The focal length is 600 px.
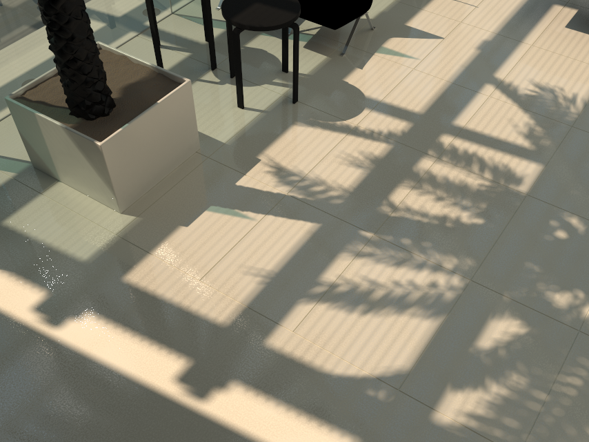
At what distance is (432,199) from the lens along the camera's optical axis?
506 centimetres

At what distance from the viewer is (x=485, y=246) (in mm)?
4680

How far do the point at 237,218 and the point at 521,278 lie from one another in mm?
2219

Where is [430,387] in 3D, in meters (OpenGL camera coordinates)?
(0.88, -1.06, -3.76)

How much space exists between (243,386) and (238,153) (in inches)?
92.7

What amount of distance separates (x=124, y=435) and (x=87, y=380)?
0.49 metres

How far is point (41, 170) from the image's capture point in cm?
525

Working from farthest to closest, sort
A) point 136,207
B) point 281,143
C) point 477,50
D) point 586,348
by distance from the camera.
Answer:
point 477,50 → point 281,143 → point 136,207 → point 586,348

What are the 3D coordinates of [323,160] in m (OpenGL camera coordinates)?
(0.25, 0.51, -5.40)

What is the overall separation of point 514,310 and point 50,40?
3684mm

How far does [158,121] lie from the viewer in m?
4.88

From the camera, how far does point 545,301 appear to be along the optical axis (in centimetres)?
429

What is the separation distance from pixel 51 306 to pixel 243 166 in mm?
1998

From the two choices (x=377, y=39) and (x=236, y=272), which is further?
(x=377, y=39)

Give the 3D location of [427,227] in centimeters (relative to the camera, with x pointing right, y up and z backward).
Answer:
(105, -6, -482)

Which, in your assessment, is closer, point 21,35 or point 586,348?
point 586,348

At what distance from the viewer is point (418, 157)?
5449 millimetres

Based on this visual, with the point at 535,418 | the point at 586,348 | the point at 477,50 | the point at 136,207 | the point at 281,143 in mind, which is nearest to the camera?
the point at 535,418

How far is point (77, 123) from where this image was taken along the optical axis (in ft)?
15.3

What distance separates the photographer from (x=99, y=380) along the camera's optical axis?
3.77m

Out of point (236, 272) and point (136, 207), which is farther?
point (136, 207)

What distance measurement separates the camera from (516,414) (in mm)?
3619

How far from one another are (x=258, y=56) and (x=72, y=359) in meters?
3.87
